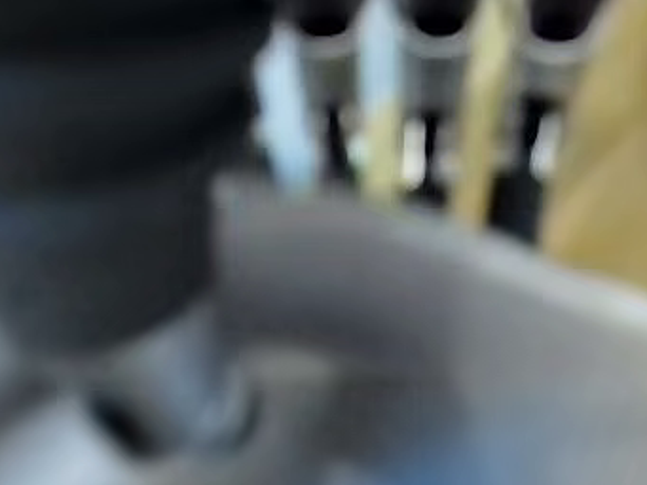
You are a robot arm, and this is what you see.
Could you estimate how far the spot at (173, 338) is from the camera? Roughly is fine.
about 10 cm
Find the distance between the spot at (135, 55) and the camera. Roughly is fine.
about 6 cm
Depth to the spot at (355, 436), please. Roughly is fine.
about 16 cm
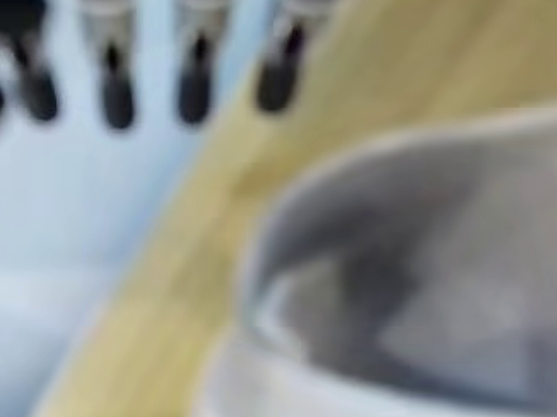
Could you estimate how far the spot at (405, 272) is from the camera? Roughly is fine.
about 20 cm
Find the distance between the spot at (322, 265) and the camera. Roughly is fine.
about 20 cm
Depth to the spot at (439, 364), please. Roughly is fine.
about 19 cm
